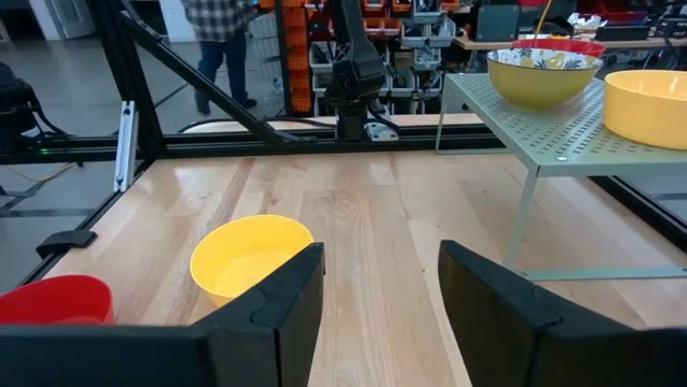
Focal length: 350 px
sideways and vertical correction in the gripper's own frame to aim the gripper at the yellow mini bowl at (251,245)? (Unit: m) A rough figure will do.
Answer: 0.12 left, then 0.14 down
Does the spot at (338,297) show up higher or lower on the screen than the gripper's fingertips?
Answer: lower
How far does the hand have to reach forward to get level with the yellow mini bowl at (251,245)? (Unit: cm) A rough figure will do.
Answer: 25
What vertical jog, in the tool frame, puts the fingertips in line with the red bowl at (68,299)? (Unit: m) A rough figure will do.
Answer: 0.15 down
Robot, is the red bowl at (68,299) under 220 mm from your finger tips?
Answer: no
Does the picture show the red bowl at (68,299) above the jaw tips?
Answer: no
